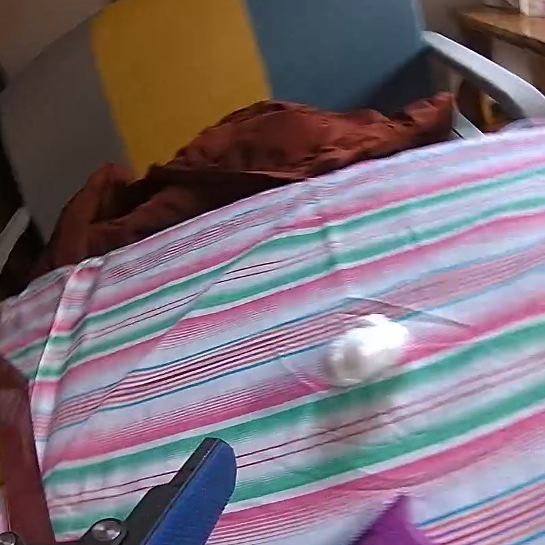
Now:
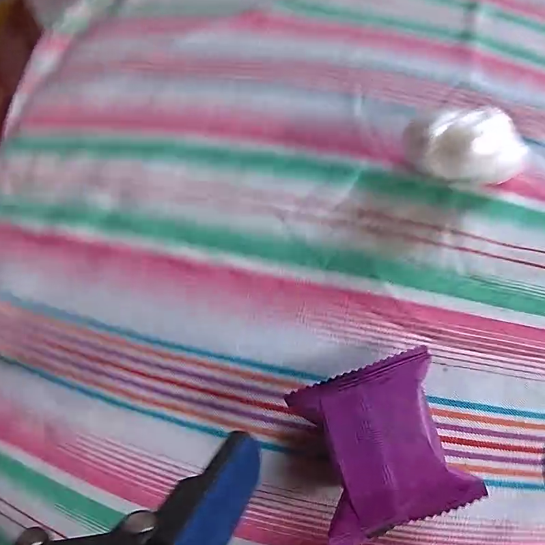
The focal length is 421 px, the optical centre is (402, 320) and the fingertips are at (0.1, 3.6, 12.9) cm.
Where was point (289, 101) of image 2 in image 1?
[240, 378]
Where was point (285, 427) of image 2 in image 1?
out of view
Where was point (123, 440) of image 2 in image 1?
out of view
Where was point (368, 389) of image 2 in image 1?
[379, 537]
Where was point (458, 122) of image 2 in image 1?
[346, 342]
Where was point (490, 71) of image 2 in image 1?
[359, 279]
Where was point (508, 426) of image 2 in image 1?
[489, 510]
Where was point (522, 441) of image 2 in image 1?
[504, 515]
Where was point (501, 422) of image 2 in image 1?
[483, 511]
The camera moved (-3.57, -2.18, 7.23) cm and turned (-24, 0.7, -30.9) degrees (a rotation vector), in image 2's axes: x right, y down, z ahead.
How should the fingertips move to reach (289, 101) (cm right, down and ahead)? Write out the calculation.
Match in image 1: (240, 378)
Lens distortion: large, but it mostly cancels out here
With the camera's turn undone = (240, 378) rotated by (24, -0.7, 30.9) degrees = (264, 104)
Parallax in x = 264 - 289 = -25 px
Pixels from centre = 264 - 402 = -138 px
Depth = (focal length · move right - pixels from centre · move ahead) / parallax = (421 · (-3.57) - (-138) · 7.23) / (-25) = (-1502.97 - (-997.74)) / (-25) = -505.23 / (-25) = 20.2 cm
Right of the camera ≈ -6.1 cm
Down from the camera ≈ -12.0 cm
Offset = (right, down, depth) - fingertips = (-6.1, -12.0, 20.2) - (0.1, 3.6, 12.9) = (-6.2, -15.6, 7.3) cm
Would the fingertips close on that exact spot? no
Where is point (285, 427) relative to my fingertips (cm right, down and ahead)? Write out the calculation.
Match in image 1: out of view, so can't triangulate
Depth ≈ 15.7 cm
Right of the camera ≈ -4.6 cm
Down from the camera ≈ 4.2 cm
Offset = (right, down, depth) - fingertips = (-4.6, 4.2, 15.7) - (0.1, 3.6, 12.9) = (-4.7, 0.6, 2.8) cm
Would the fingertips close on that exact spot? no
